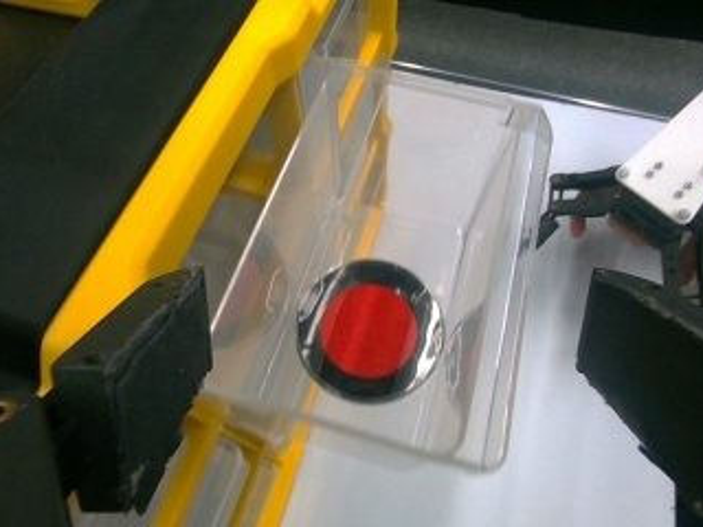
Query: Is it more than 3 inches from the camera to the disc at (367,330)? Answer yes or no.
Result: yes
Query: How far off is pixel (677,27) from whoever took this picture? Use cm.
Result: 127
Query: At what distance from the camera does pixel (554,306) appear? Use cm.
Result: 44
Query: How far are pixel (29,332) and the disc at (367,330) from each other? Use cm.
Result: 13
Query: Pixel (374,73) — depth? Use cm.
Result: 17
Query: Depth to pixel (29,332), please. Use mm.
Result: 111
